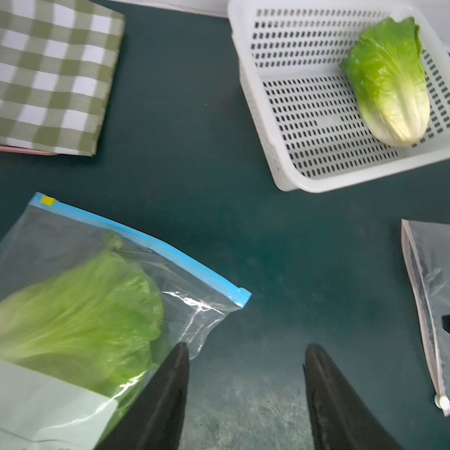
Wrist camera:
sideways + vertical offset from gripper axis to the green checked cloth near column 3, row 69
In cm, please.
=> left by 30.1 centimetres, up by 10.0 centimetres
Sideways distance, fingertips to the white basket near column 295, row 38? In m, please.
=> right by 0.074 metres
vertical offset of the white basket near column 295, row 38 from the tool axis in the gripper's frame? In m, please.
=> up by 0.142 metres
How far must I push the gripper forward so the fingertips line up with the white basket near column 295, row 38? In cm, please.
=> approximately 40.2 centimetres
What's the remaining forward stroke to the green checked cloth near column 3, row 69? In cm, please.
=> approximately 29.1 centimetres
